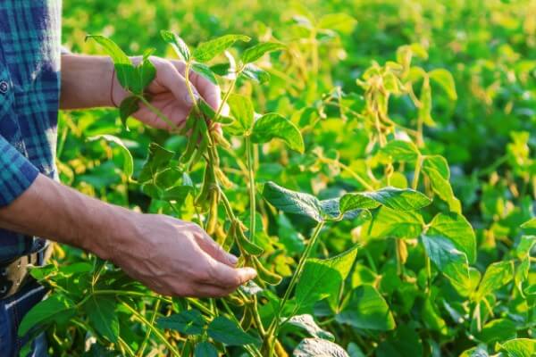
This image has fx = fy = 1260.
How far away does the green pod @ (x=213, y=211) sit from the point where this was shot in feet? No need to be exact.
roughly 4 feet
